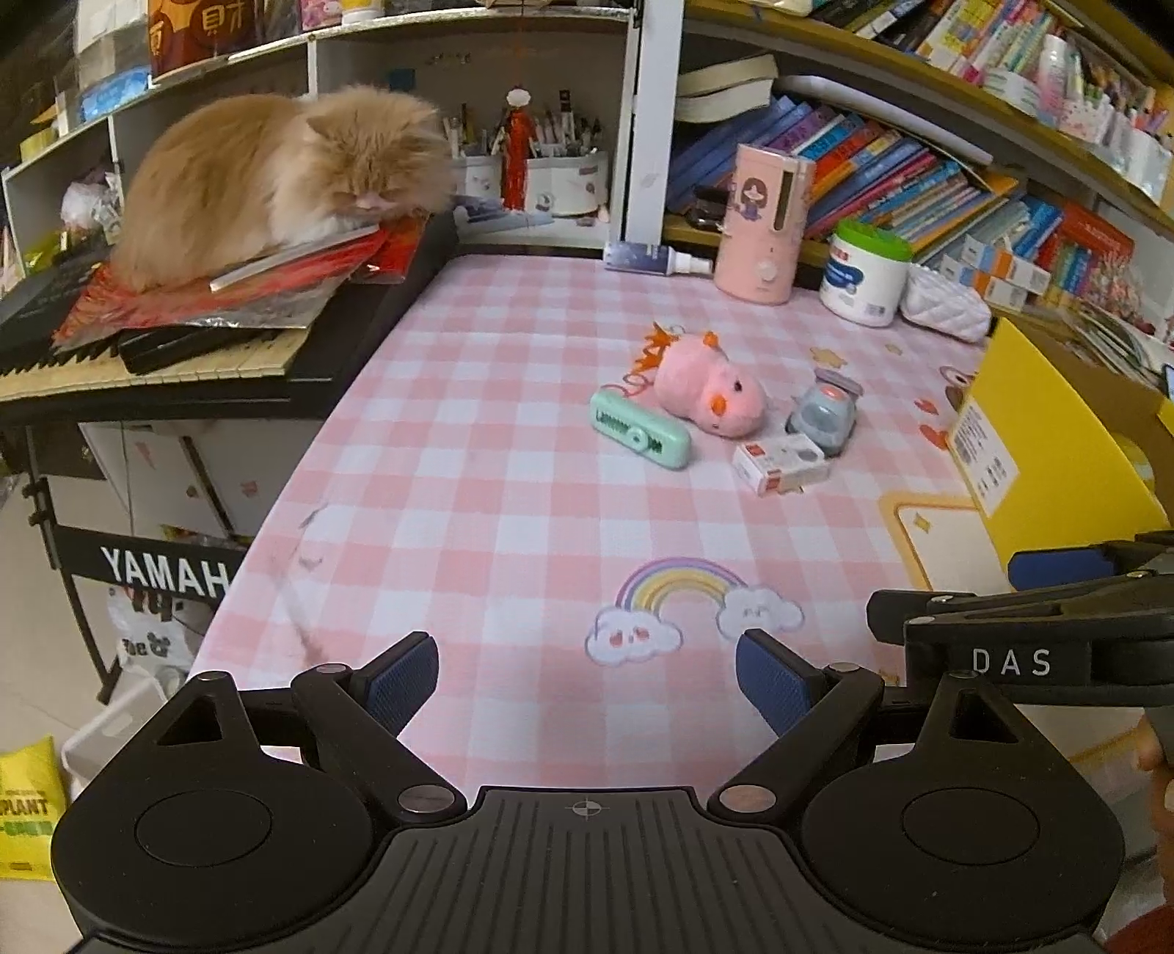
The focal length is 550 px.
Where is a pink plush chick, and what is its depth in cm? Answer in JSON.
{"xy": [698, 385], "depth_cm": 34.0}
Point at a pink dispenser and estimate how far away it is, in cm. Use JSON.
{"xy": [764, 223], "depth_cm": 48.3}
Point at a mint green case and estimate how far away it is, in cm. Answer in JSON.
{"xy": [654, 435], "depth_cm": 32.4}
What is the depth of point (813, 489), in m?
0.329
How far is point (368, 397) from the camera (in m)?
0.371
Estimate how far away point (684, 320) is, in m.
0.492
